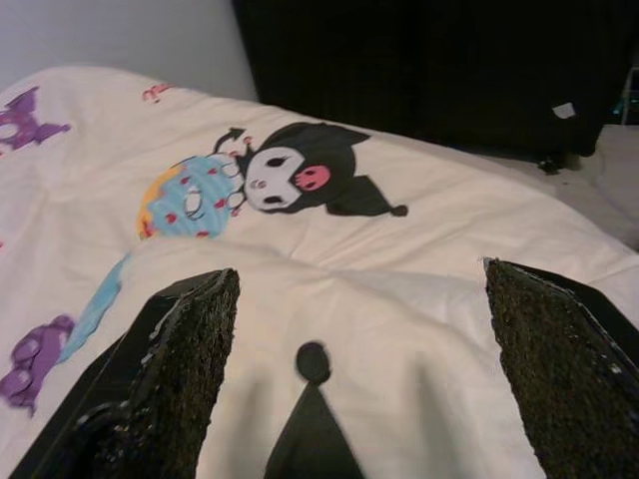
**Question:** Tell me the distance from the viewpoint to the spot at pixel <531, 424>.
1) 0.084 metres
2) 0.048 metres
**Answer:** 1)

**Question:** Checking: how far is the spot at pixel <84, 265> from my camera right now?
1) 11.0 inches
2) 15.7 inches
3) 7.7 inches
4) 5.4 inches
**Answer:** 2)

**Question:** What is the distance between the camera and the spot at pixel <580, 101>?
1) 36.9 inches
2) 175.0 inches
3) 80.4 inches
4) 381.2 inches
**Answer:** 1)

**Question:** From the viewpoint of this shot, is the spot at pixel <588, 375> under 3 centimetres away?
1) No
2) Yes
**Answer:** 1)

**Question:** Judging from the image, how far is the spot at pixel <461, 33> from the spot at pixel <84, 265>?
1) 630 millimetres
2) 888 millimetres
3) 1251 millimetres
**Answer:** 2)

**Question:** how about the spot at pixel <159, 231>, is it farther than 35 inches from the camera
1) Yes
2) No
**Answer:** 2)

